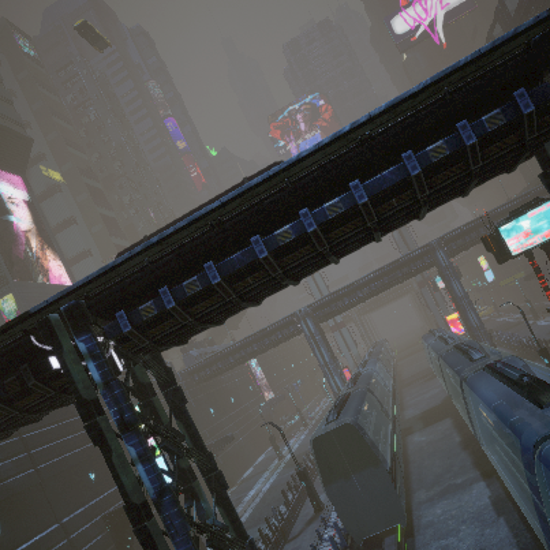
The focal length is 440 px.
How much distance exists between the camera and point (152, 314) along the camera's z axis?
11495mm

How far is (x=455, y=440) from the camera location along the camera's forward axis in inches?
1014

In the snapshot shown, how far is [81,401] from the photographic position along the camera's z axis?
11.8 meters

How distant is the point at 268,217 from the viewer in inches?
422

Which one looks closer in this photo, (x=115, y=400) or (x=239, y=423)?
(x=115, y=400)

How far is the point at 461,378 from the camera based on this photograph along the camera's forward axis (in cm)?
1830

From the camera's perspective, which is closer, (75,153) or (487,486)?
(487,486)

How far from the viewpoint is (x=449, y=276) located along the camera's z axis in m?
37.5

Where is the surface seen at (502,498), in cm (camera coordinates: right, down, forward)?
(961, 945, 1645)

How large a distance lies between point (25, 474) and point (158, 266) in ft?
62.2

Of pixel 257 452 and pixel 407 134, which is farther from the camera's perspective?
pixel 257 452

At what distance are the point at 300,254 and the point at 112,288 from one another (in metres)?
4.81

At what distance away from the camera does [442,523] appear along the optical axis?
1700 cm

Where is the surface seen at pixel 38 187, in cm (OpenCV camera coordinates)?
(-3873, -1382, 8062)

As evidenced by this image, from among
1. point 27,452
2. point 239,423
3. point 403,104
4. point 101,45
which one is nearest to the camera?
point 403,104

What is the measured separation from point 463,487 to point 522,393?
1252cm

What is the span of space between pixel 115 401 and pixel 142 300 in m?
2.70

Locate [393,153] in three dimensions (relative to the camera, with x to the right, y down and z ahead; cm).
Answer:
(277, -274, 1018)

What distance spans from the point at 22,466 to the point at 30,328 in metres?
15.1

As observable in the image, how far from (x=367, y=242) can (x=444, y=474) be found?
1648cm

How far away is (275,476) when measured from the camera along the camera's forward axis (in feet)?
116

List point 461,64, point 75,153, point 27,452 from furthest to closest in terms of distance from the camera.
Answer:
1. point 75,153
2. point 27,452
3. point 461,64

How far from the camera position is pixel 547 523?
32.5 ft
